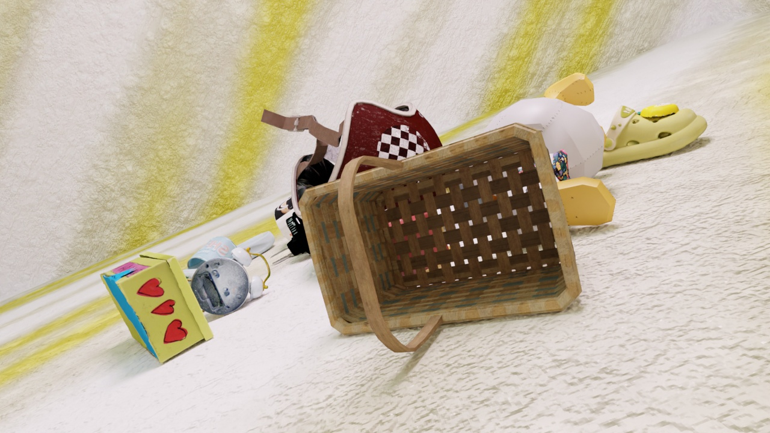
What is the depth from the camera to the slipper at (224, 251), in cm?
116.7
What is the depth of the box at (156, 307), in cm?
76.9
